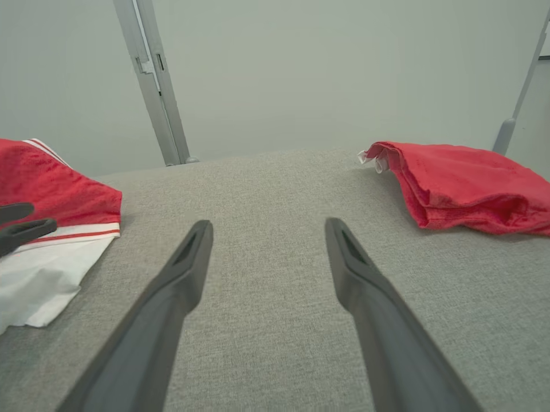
Depth reading at the point at [332, 392]? -> Around 168 millimeters
Can the camera see the metal post right now? Write 1 for yes and 0 for no. -> 1
what depth is the point at [50, 122] at -> Around 650 millimeters
